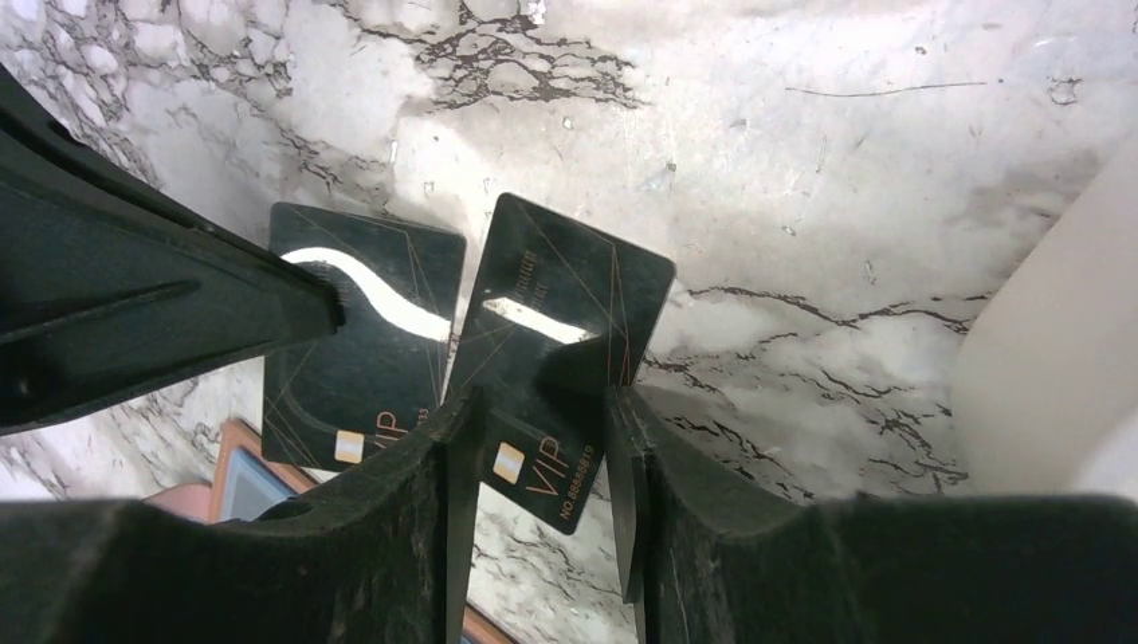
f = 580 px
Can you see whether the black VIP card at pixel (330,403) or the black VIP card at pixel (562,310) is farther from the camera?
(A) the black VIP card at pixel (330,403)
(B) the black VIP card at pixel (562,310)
A
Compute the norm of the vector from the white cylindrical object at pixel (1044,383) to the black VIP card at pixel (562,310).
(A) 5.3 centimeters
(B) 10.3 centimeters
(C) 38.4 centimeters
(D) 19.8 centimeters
B
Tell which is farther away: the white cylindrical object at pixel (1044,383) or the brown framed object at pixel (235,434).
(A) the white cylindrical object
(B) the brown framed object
B
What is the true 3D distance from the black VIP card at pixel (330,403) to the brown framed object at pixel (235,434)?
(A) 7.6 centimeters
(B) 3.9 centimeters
A
